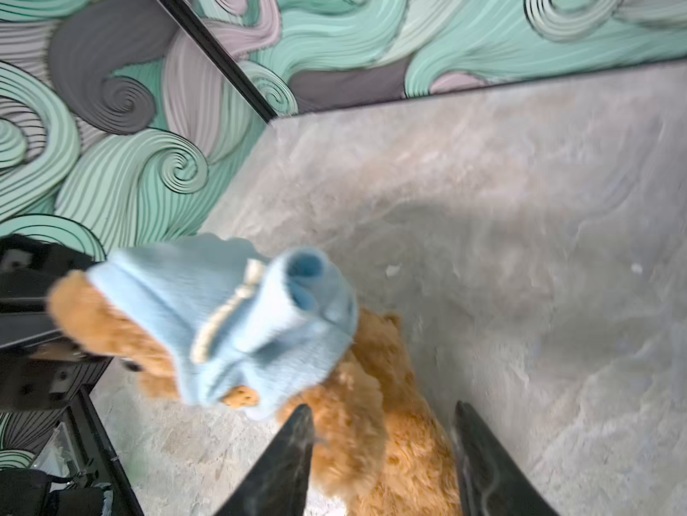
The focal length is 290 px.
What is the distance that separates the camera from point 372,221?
1.438ft

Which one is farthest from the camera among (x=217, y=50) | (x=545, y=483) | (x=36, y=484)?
(x=217, y=50)

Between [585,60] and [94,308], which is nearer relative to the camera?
[94,308]

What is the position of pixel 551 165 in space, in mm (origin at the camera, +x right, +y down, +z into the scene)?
(248, -103, 315)

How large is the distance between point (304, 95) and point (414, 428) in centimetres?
73.8

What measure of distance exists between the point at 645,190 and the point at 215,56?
34.31 inches

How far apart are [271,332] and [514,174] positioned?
1.108 feet

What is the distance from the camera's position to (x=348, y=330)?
0.17 m

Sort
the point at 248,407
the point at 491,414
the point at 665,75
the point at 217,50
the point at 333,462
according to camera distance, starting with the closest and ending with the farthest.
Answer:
the point at 333,462 → the point at 248,407 → the point at 491,414 → the point at 665,75 → the point at 217,50

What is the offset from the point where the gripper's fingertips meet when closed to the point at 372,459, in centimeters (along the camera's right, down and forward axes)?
(0.5, 4.9, 5.8)

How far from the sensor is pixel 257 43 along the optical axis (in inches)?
26.49

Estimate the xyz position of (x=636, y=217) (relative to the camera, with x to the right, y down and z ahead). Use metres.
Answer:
(0.281, -0.037, 0.243)

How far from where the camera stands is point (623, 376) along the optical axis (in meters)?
0.20

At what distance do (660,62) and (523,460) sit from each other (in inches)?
18.03

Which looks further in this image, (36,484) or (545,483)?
(36,484)

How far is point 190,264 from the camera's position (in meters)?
0.17

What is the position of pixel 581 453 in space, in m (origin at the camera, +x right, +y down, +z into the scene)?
(0.182, 0.140, 0.201)

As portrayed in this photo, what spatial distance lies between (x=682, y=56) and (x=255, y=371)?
0.55m

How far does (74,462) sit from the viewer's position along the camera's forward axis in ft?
1.87

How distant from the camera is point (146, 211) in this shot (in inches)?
28.33

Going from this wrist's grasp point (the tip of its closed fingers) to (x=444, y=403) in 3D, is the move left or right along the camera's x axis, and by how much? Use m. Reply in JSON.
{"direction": "right", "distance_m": 0.087}

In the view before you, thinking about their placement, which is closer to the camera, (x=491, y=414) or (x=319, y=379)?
(x=319, y=379)

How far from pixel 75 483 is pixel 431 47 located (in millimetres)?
858

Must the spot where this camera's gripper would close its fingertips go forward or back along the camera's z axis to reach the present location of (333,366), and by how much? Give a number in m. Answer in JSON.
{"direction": "forward", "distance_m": 0.066}

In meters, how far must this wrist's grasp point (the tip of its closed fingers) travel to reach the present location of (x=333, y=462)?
0.07

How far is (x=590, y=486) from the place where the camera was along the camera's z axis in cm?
19.1

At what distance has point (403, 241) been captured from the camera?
0.39 metres
